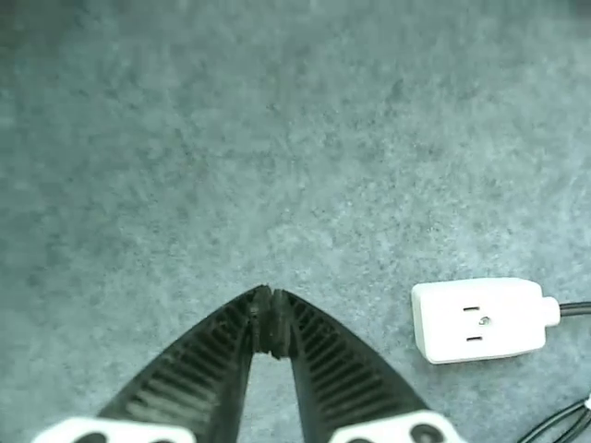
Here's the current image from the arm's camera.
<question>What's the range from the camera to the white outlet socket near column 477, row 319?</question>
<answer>16.7 cm.</answer>
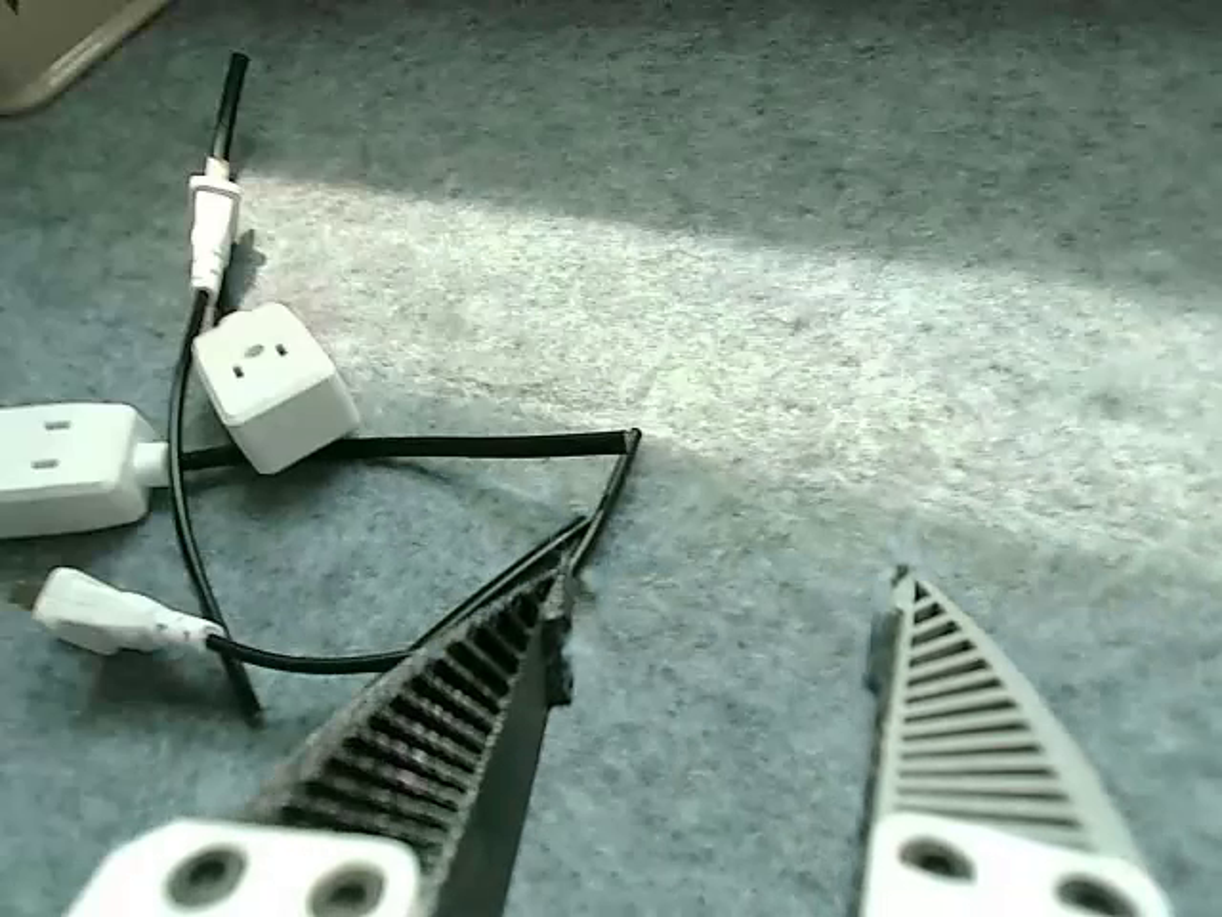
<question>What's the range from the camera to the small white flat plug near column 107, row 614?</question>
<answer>19.0 cm.</answer>
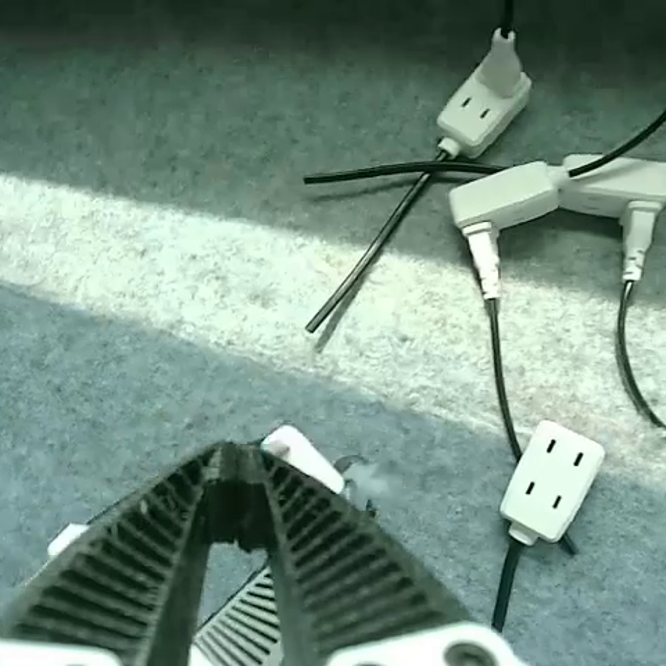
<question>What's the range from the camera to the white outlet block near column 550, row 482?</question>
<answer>28.4 cm.</answer>
